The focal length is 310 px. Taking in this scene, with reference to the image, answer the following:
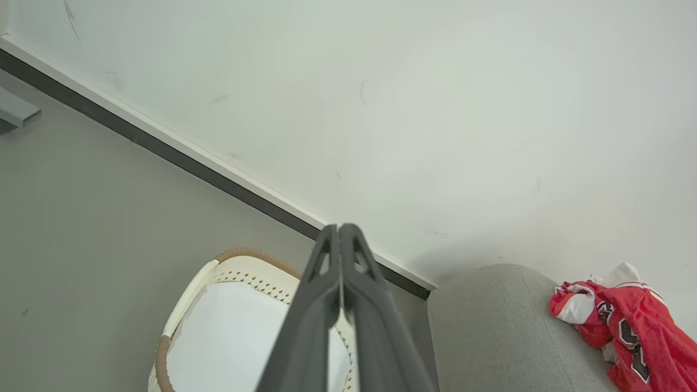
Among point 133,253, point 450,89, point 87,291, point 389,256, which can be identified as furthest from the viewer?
point 389,256

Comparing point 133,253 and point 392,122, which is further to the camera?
point 392,122

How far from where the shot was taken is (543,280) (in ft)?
2.067

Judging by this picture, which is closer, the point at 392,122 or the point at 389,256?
the point at 392,122

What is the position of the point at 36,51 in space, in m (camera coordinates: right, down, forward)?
(-0.568, -0.265, 0.524)

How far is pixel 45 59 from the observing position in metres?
0.529

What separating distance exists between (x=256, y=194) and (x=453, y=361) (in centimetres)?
53.3

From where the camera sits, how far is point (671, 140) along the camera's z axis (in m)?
0.601

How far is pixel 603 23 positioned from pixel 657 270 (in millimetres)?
715

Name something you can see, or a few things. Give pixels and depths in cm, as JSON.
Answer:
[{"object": "wall", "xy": [40, 11], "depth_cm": 48.6}, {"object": "basket", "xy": [163, 373], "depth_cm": 29.8}]

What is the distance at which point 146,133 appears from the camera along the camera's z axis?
0.617 meters

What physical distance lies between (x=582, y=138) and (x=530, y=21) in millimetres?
257

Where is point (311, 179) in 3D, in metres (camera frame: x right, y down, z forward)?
(-0.080, -0.036, 0.684)

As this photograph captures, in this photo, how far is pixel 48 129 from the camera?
52.5cm

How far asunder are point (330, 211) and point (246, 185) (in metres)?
0.199

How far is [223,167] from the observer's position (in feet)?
2.156

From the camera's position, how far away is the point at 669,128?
0.588 meters

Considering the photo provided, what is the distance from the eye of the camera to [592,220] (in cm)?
72.9
